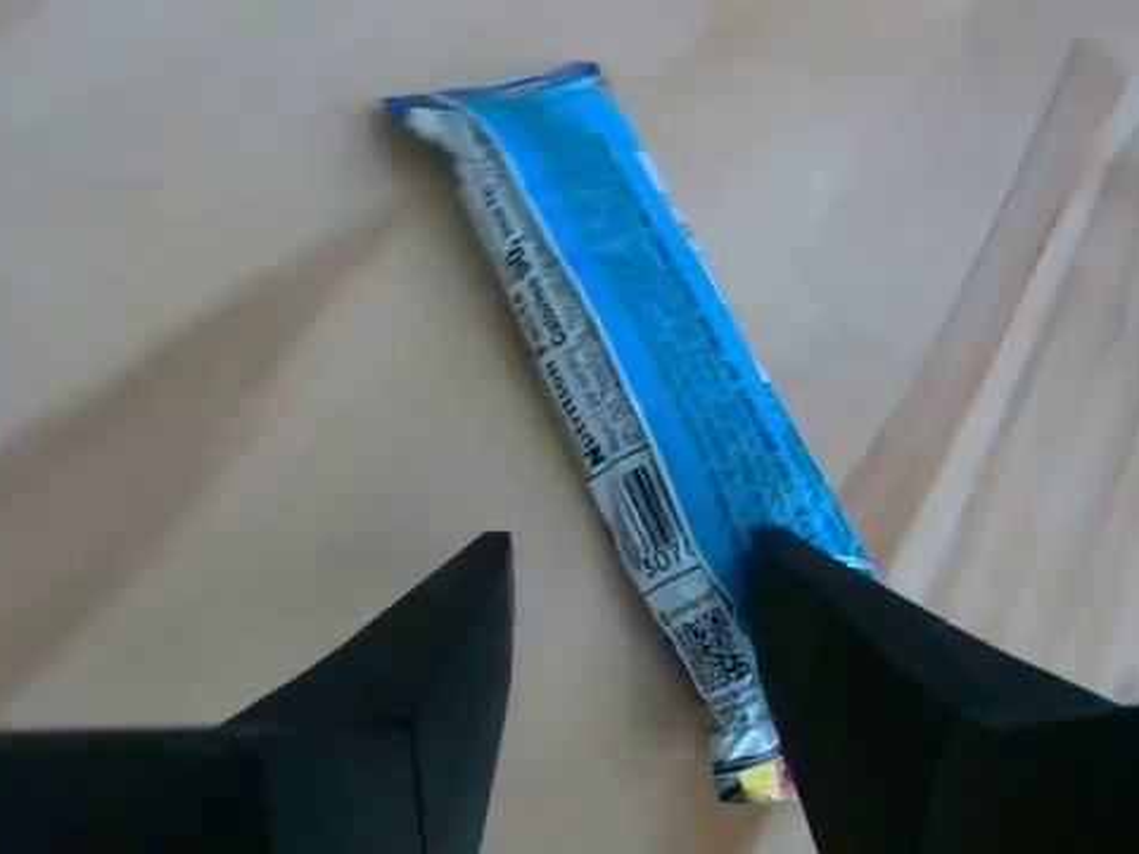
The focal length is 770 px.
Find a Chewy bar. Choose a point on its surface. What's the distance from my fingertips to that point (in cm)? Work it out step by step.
Where the fingertips would meet: pixel (630, 559), depth ≈ 10.9 cm
Chewy bar: pixel (698, 466), depth ≈ 10.6 cm
Forward = object depth - fingertip depth = 10.6 - 10.9 = -0.3 cm
Right of the fingertips ≈ 0.9 cm
Down from the fingertips ≈ -1.3 cm
Total distance = sqrt(forward^2 + right^2 + down^2) = sqrt((-0.3)^2 + 0.9^2 + (-1.3)^2) = 1.6 cm
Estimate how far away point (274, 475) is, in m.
0.104
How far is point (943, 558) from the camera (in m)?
0.121
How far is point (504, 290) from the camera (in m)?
0.114
